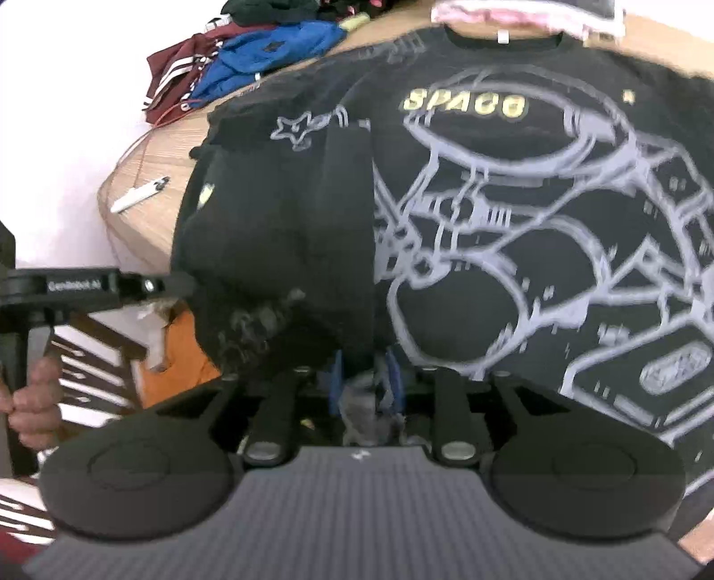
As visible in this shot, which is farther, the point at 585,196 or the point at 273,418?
the point at 585,196

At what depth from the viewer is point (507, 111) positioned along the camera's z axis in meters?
0.249

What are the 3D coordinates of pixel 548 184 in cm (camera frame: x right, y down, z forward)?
(13.6, -8.7, 20.7)

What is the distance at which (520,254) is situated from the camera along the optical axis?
7.60 inches

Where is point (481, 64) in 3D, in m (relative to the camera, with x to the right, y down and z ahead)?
(0.138, -0.280, 0.298)

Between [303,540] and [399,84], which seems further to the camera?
[399,84]

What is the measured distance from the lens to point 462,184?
0.233m

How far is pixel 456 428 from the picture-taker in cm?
6.9

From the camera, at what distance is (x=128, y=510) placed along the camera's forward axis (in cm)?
3.9

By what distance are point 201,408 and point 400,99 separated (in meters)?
0.342

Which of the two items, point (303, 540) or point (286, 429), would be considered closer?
point (303, 540)

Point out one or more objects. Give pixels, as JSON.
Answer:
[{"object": "black SPACE T-shirt", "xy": [513, 214]}]

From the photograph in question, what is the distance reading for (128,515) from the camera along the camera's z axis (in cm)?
3.8

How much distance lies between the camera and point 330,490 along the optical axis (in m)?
0.051

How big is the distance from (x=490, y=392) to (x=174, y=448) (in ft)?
0.271

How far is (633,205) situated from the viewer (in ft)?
0.567

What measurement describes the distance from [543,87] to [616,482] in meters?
0.353

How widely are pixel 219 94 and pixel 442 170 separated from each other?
577 mm
